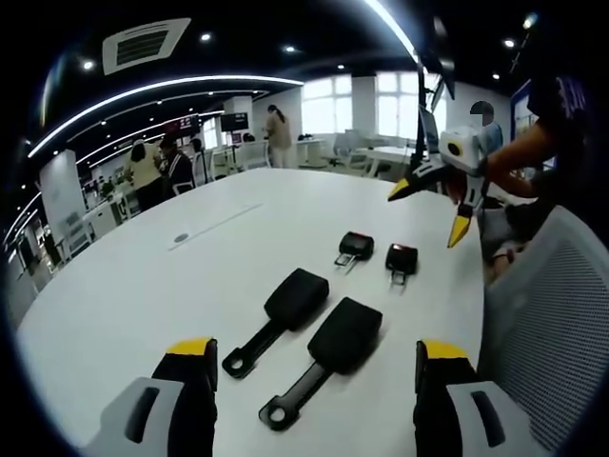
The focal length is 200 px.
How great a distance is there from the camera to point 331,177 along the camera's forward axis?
0.79m

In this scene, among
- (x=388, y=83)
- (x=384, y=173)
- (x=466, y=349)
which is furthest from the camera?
(x=388, y=83)

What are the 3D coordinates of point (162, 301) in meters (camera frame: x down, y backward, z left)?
(0.099, -0.256, 0.254)

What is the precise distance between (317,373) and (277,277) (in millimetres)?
165

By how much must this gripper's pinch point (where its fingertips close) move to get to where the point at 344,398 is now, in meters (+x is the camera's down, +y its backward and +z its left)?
(0.091, -0.034, -0.026)

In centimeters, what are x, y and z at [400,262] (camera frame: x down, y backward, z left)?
(3.0, -28.5, -13.1)

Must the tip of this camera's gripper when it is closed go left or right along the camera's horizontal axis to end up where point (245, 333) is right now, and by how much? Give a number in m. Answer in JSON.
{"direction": "left", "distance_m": 0.088}

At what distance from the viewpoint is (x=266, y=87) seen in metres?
4.20

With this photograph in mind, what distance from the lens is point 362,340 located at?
0.581 feet

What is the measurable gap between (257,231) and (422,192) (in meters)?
0.56

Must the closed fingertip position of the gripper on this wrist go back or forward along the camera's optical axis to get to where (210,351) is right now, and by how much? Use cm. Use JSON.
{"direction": "back", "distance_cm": 3.3}

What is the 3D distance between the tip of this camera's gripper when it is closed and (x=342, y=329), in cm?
8.3

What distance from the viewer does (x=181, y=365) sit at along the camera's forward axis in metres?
0.06

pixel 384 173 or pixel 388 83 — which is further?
pixel 388 83

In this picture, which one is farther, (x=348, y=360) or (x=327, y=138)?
(x=327, y=138)

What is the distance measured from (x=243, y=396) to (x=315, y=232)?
1.071ft

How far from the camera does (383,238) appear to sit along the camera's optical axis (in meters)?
0.38

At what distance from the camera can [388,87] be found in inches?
119.09

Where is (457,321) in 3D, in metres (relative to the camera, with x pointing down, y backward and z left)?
(0.105, -0.203, -0.191)

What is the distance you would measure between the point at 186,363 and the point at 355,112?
15.532 ft

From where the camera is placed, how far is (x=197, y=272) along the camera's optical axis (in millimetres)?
320

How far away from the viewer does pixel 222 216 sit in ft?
1.71

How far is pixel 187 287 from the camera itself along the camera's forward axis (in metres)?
0.29

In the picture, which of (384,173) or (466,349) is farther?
(384,173)

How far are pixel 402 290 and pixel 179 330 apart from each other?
0.32 metres

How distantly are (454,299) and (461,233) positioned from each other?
0.316 feet

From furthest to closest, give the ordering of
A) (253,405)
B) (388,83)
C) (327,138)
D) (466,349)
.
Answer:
1. (327,138)
2. (388,83)
3. (466,349)
4. (253,405)
